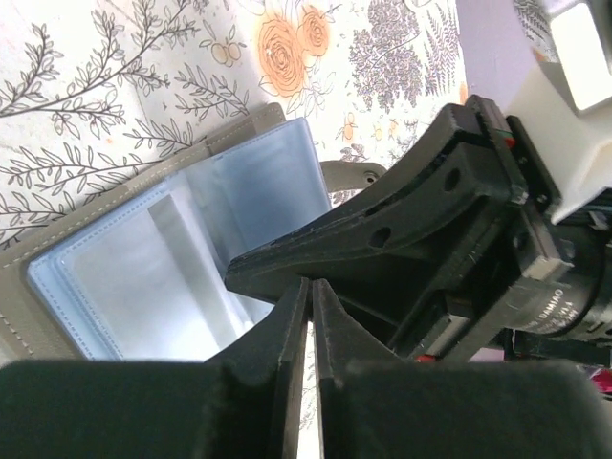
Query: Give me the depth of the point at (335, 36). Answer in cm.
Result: 27.6
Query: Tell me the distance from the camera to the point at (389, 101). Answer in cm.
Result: 34.5
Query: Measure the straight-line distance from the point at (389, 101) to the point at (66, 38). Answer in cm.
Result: 25.8
